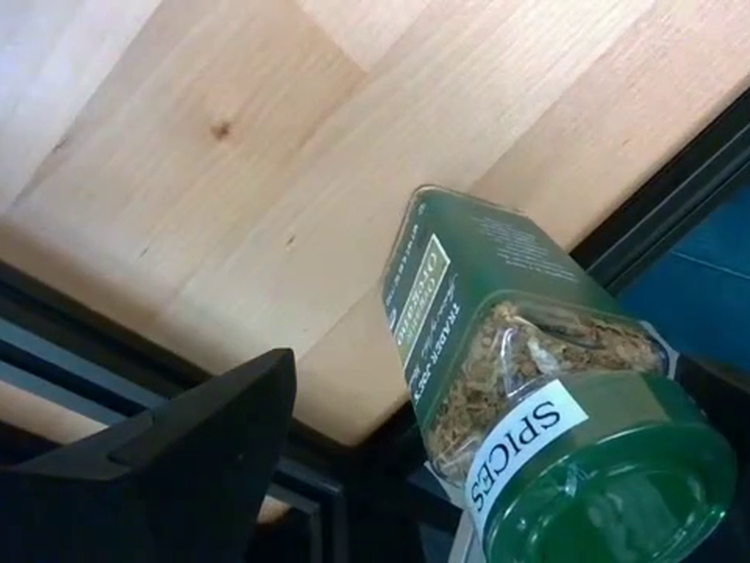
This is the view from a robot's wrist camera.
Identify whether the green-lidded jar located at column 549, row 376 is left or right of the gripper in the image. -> The green-lidded jar located at column 549, row 376? right.
